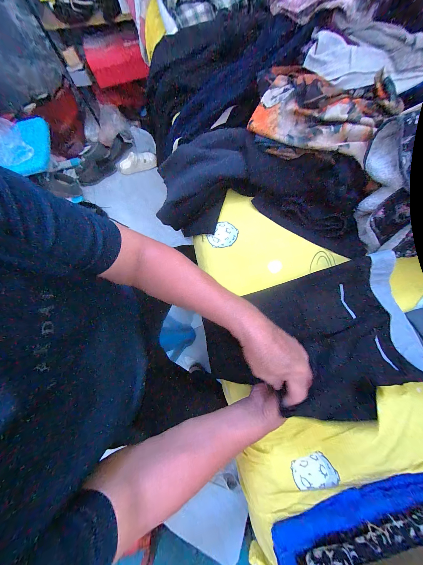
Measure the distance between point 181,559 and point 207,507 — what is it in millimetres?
151

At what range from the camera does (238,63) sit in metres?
0.589

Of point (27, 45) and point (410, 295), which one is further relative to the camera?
point (27, 45)

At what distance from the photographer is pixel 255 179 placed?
0.504 meters

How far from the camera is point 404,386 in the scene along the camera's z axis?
0.401 metres

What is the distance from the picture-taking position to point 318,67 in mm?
420

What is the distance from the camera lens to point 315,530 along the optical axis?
331mm

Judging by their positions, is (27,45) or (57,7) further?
(27,45)

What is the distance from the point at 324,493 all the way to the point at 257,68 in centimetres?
108.8

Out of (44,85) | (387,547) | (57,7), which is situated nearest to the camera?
(387,547)

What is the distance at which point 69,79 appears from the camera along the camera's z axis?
1097 mm

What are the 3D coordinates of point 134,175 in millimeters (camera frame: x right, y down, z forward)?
(-553, -763, 1330)

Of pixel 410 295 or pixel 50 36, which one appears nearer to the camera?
pixel 410 295

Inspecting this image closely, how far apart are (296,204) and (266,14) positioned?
54.9 centimetres

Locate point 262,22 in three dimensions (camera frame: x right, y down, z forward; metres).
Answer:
(0.143, -0.733, 0.526)

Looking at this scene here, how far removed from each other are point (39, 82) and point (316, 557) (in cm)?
225.8

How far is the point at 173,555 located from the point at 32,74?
2472 millimetres

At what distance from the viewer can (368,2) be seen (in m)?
0.379

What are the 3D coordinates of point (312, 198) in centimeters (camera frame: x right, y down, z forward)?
(25.3, -21.2, 46.9)

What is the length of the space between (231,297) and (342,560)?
1.373 ft

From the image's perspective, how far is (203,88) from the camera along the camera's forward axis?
0.725 m

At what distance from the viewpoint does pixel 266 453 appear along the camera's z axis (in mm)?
387

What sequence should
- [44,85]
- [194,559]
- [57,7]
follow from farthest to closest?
[44,85] → [57,7] → [194,559]
